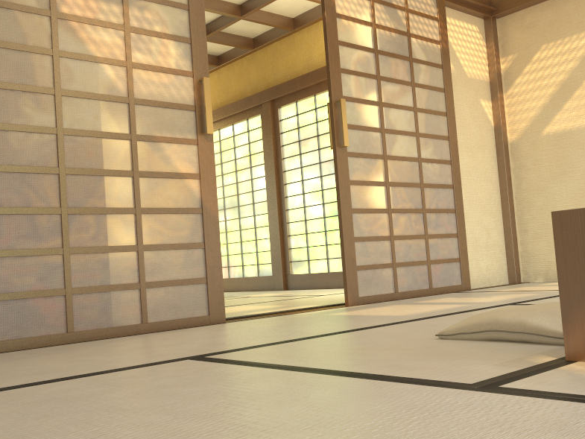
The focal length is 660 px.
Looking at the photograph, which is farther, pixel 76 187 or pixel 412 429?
pixel 76 187

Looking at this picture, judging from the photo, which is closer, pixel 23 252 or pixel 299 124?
pixel 23 252

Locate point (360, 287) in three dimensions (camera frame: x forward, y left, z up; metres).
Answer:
(4.17, -0.42, -0.43)

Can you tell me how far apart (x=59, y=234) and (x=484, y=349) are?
74.8 inches

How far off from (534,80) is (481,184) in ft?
3.10

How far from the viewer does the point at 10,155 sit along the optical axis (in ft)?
9.11

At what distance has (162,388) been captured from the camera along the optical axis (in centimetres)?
154

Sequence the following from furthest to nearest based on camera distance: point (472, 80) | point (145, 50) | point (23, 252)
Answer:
point (472, 80), point (145, 50), point (23, 252)

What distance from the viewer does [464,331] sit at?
2065mm

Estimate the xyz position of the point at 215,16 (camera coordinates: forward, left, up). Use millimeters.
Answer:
(7165, 835, 2206)

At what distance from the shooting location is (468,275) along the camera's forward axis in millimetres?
4950

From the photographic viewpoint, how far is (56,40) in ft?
9.73

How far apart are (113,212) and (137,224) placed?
135 millimetres

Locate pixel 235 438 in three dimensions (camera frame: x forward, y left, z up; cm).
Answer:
(104, 9, -35)

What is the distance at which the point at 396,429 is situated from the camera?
103cm

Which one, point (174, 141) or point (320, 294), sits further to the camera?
point (320, 294)

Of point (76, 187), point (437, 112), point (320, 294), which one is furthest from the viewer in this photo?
point (320, 294)

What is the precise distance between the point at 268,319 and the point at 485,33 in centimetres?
351

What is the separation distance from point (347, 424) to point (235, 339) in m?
1.49

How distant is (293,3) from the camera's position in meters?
7.02

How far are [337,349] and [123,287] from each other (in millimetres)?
1383

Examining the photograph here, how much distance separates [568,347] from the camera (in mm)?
1565

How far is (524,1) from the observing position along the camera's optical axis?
5.41m
